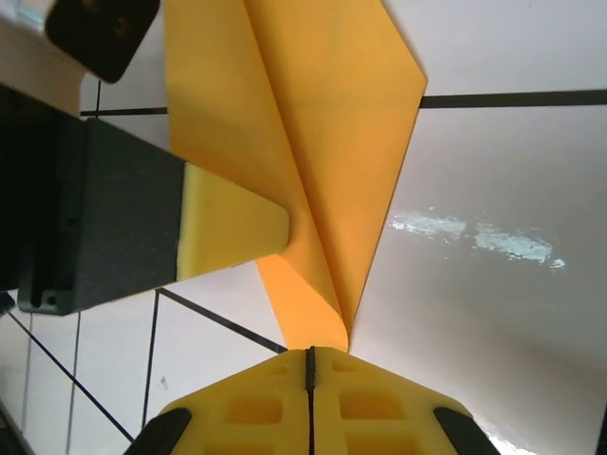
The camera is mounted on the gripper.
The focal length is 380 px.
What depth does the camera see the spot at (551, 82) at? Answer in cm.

Roughly 9.9 cm from the viewpoint.

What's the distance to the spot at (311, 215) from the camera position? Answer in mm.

It's about 137 mm away.

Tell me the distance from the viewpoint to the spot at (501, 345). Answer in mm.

That's 106 mm.

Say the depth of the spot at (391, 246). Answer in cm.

Looks like 12.7 cm.

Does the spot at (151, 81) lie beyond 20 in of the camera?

no

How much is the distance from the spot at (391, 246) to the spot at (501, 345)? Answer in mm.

Straight line: 43 mm.

